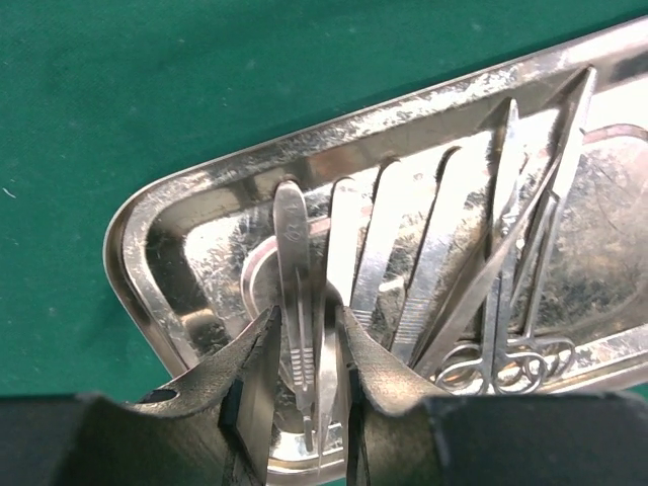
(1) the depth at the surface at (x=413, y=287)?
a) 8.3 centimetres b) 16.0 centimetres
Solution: b
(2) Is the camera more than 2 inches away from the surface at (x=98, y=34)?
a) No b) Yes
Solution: b
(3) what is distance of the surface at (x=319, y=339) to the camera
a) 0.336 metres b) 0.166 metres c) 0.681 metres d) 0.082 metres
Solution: b
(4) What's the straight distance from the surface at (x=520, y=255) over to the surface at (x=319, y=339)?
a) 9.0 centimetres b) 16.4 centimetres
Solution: a
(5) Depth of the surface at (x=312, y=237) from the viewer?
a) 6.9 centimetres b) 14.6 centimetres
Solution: b
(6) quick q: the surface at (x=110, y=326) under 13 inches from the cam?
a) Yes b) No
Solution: a
